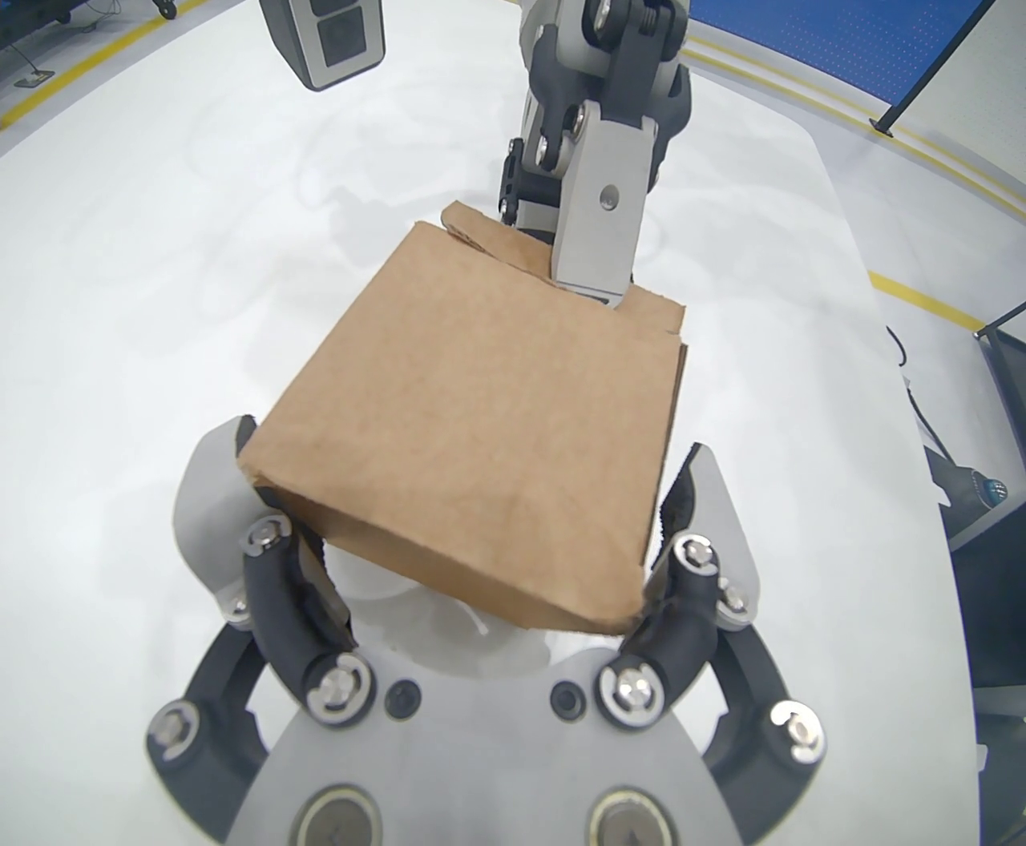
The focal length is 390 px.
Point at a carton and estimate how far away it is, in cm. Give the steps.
Position in the image: (481, 417)
Edge pixels: (324, 340), (655, 494)
Size in the image = sqrt((655 - 324)^2 + (494 - 340)^2) = 365 px
Real size ≈ 8.4 cm
Depth = focal length * real size / size in the image = 390 * 8.4 / 365 = 9.0 cm
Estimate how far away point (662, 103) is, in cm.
10.6
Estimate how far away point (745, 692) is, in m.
0.07
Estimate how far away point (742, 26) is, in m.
2.05
